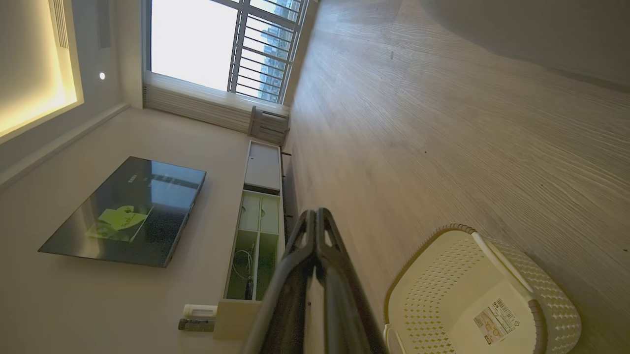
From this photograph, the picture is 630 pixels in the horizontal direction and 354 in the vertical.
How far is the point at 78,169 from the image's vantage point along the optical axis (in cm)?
224.9

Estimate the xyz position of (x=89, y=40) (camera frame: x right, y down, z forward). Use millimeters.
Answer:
(-2791, -1714, 2908)

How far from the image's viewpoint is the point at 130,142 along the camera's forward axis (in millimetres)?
2854

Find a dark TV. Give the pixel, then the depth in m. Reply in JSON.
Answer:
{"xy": [128, 211], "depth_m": 1.886}

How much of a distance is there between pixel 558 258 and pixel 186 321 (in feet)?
5.50

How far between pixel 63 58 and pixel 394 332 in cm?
399.8

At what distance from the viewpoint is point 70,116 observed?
274.4 centimetres

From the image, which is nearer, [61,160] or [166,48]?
[61,160]

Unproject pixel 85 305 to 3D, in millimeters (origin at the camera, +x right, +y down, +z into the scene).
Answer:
(-1319, 736, 1356)

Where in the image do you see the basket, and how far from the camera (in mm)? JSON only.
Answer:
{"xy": [443, 275], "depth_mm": 488}

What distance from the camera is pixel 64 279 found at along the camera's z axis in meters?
1.43

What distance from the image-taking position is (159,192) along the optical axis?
7.043 feet

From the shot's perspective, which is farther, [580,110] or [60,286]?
[60,286]

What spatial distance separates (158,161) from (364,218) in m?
2.61

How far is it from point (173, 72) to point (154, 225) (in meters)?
3.22

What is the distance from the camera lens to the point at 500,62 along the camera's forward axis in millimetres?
545

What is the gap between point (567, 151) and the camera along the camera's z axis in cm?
39.6

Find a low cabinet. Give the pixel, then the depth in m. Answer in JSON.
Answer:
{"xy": [256, 221], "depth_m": 1.783}

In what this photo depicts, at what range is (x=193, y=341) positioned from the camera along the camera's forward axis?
137.1 centimetres

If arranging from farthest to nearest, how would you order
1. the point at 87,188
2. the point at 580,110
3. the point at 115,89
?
the point at 115,89 → the point at 87,188 → the point at 580,110
